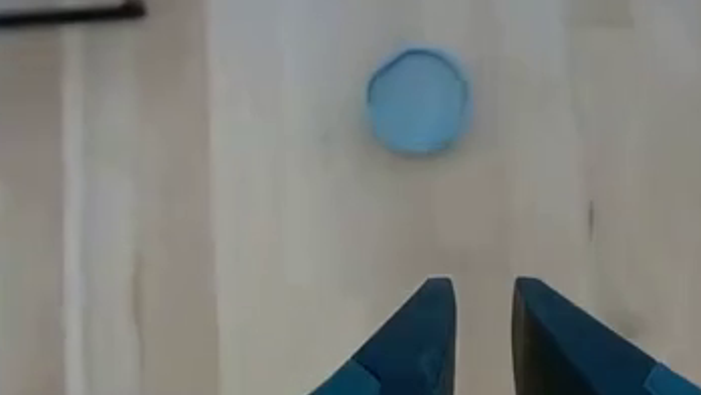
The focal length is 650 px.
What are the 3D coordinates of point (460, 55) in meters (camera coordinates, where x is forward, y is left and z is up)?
(0.421, -0.072, 0.093)

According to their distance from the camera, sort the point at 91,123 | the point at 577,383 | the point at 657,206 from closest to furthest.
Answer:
the point at 577,383 → the point at 657,206 → the point at 91,123

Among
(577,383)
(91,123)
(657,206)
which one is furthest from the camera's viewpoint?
(91,123)

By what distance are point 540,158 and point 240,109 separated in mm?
196

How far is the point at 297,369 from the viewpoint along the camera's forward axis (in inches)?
16.14

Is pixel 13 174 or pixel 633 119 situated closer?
pixel 633 119

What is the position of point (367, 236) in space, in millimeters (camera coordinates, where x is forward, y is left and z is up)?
(415, -12, -25)

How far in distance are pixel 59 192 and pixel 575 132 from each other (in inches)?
13.07

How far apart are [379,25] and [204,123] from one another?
0.13 meters

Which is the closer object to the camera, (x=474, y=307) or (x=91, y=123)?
(x=474, y=307)

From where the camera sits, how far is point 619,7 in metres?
0.41

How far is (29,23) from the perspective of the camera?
0.45 m

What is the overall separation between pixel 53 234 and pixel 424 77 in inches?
9.95

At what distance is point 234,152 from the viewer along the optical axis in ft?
1.40

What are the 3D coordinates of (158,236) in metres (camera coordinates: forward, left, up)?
(0.425, 0.120, -0.025)

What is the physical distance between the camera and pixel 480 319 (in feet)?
1.32

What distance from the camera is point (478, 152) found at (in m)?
0.41

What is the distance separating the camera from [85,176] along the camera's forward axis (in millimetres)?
433

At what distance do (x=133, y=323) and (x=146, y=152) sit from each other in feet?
0.35

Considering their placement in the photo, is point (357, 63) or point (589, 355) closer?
point (589, 355)

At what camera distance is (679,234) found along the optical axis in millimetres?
398

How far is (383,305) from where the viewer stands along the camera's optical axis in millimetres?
410

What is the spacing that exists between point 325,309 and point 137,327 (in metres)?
0.12
